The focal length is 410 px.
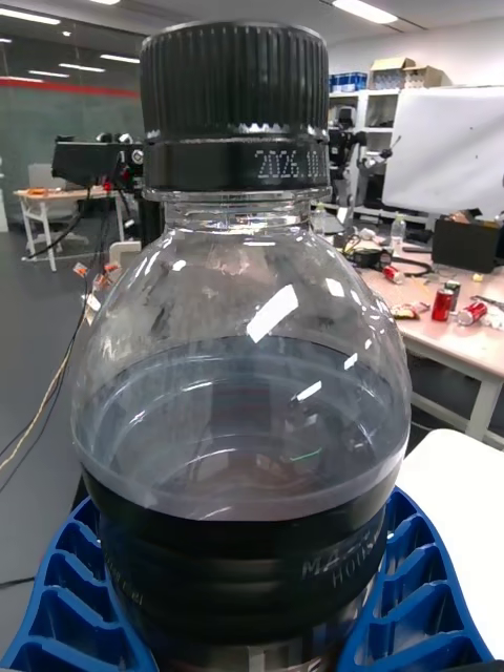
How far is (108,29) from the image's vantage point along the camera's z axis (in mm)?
6018

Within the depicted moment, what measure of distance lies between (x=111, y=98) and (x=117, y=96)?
9.4 cm

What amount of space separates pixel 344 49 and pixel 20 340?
257.57 inches

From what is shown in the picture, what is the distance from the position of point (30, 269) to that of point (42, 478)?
339.8cm

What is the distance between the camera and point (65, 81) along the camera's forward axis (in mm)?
5898

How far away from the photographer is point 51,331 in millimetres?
3027

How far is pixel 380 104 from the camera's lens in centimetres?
619.5

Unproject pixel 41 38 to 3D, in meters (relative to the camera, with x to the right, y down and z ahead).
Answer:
(-2.875, -4.140, 5.634)

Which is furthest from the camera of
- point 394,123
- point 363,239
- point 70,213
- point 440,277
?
point 394,123

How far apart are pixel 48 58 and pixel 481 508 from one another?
7348 mm

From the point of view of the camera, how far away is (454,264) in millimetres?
1934

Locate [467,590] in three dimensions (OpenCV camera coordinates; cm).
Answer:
(24.1, 28.0, 45.3)

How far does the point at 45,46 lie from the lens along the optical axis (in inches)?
223.59

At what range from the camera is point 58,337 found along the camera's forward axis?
293.4 cm

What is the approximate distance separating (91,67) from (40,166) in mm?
2595

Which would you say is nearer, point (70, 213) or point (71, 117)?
point (70, 213)

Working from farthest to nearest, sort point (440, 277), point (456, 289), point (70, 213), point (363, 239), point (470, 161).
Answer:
point (470, 161), point (70, 213), point (363, 239), point (440, 277), point (456, 289)

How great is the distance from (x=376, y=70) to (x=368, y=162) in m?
2.588

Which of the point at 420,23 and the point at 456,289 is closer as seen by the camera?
the point at 456,289

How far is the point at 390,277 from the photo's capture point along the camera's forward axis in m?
1.759

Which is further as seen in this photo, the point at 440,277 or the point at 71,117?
the point at 71,117

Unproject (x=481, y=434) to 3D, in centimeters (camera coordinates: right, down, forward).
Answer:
(67.8, 28.1, 120.0)

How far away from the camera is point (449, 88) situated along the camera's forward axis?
16.593 feet
